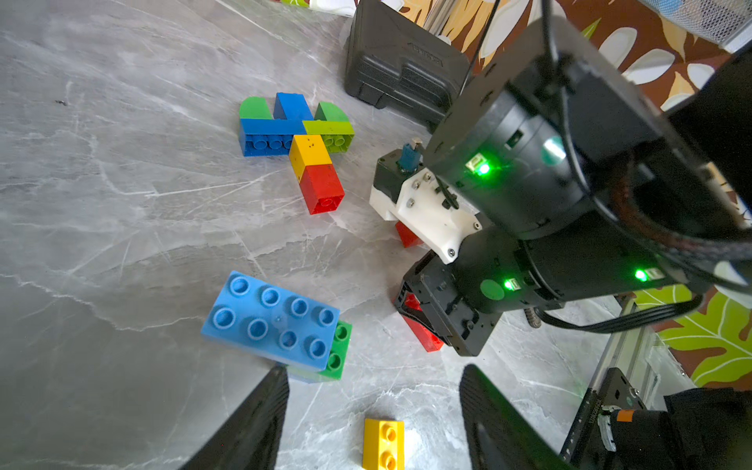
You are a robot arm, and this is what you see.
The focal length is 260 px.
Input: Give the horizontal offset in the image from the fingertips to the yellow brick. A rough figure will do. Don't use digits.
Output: right seven millimetres
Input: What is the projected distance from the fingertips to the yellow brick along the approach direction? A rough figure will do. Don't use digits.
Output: forty-seven millimetres
